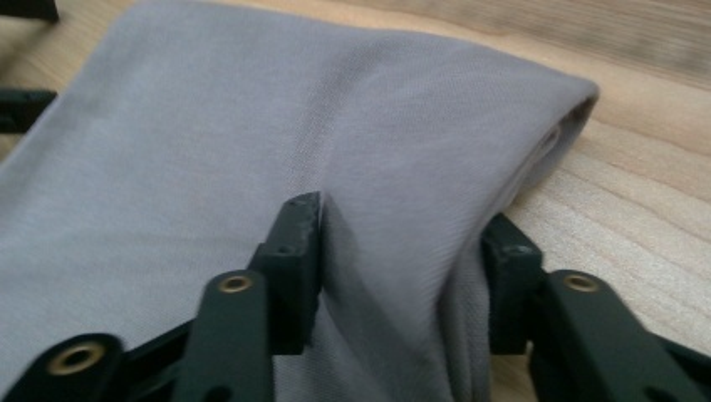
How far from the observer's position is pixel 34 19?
23.3cm

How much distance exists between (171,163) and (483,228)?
120 millimetres

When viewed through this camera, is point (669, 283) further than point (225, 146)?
No

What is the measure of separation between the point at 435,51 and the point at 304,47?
0.050 meters

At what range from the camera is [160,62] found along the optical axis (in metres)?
0.161

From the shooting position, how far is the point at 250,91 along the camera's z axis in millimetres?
138

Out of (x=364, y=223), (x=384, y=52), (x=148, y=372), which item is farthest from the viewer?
(x=384, y=52)

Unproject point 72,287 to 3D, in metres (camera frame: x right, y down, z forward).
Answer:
(-0.100, 0.031, 0.129)

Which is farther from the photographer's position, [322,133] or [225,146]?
[225,146]

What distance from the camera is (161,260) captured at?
12.3cm

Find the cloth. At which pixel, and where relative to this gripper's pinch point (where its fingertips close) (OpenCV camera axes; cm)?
[254,126], offset (-4.5, -3.6, 2.0)

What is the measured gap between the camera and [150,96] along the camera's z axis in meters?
0.160

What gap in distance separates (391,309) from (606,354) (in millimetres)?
38

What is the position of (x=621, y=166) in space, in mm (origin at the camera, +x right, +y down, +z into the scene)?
(76, -10, 103)

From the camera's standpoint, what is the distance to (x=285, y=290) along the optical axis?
7.4cm

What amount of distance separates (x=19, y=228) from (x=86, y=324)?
0.071 m

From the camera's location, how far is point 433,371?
2.97 inches

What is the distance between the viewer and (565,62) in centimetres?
11.8
